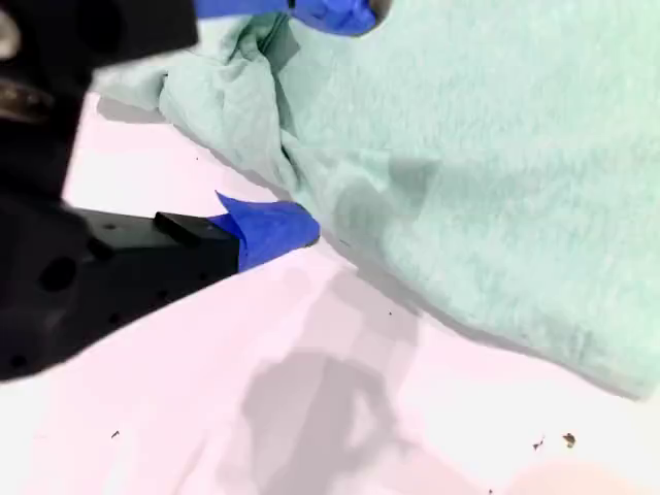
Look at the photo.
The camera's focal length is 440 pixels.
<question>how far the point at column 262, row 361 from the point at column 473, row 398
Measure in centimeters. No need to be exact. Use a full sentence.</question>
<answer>The distance of the point at column 262, row 361 from the point at column 473, row 398 is about 7 cm.</answer>
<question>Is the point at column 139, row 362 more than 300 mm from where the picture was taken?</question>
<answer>no</answer>
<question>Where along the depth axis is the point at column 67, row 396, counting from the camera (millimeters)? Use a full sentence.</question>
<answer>The point at column 67, row 396 has a depth from the camera of 202 mm.</answer>
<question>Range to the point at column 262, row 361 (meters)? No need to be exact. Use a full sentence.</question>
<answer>In this image, the depth of the point at column 262, row 361 is roughly 0.15 m.</answer>
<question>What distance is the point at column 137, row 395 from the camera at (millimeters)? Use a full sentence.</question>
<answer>Looking through the camera, the point at column 137, row 395 is about 180 mm away.</answer>
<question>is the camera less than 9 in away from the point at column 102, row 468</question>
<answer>yes</answer>
